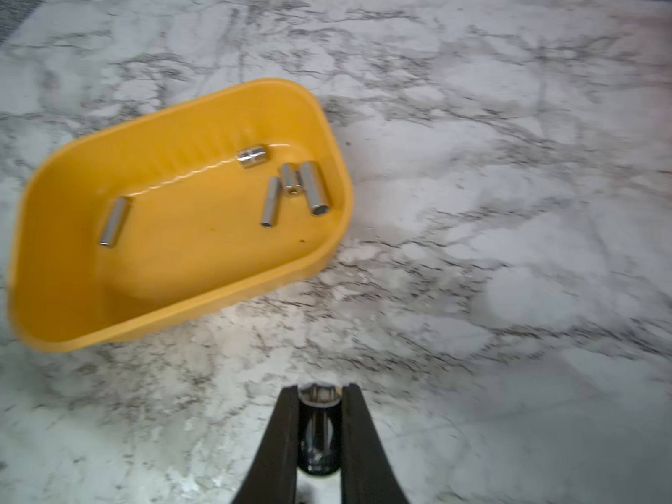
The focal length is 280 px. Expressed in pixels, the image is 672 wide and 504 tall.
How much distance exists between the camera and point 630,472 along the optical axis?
0.192m

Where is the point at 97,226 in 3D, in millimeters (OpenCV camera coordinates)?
(-230, -23, 257)

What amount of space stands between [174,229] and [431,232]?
0.773 ft

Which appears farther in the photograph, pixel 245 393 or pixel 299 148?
pixel 299 148

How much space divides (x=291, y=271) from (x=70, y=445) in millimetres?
214

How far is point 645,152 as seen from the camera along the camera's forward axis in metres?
0.269

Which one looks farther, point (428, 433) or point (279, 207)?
point (279, 207)

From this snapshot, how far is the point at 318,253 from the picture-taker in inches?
7.02

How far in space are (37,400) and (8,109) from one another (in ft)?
1.156

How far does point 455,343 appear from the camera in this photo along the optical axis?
22.0 cm

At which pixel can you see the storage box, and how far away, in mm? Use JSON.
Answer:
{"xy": [64, 305], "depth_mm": 205}

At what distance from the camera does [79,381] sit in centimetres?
21.8

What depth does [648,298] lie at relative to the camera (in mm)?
227

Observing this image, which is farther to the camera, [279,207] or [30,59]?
[30,59]

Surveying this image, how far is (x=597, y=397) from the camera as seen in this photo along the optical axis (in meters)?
0.206

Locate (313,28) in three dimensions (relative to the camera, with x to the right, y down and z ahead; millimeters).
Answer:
(-30, -265, 350)

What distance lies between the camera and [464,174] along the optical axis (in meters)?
0.269

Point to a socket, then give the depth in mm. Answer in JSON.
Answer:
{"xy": [316, 425], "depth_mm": 76}

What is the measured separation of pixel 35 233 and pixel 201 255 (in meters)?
0.119
